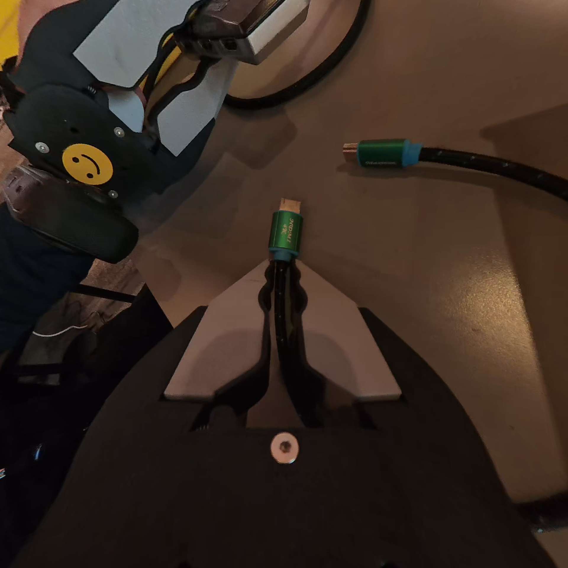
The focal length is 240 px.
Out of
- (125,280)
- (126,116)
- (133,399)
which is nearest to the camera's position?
(133,399)

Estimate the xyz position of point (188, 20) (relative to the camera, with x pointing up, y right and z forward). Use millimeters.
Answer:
(155, -56, 140)

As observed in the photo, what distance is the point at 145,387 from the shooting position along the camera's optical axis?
65 millimetres

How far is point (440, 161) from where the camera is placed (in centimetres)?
12.9

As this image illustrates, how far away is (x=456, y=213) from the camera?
127 millimetres

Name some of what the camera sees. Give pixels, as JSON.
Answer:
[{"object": "cable", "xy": [281, 307]}]

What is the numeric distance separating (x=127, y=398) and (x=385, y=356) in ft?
0.244

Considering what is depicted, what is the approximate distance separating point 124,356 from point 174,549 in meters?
0.458

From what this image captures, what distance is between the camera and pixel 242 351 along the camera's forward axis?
7.6 centimetres

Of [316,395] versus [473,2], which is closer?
[316,395]

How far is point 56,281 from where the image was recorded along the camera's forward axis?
280 millimetres

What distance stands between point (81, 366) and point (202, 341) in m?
1.551

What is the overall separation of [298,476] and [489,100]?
0.199m

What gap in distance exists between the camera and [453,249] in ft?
0.405

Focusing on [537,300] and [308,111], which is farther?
[308,111]

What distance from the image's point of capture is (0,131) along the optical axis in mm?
2721

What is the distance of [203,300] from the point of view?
0.179 meters

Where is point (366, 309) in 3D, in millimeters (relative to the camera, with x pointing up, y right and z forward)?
(-10, 33, 95)
